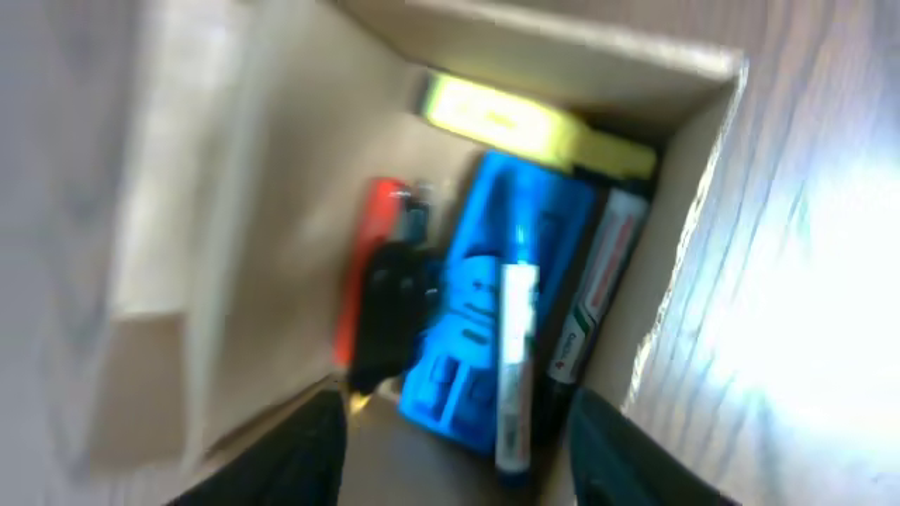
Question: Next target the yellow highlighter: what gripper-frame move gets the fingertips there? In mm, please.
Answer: Shift 33 mm right, 35 mm up and 148 mm forward.

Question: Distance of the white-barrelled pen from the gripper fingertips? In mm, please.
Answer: The gap is 110 mm.

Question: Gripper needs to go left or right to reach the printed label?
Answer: For the printed label, it's right.

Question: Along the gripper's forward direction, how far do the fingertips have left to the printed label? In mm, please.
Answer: Roughly 101 mm.

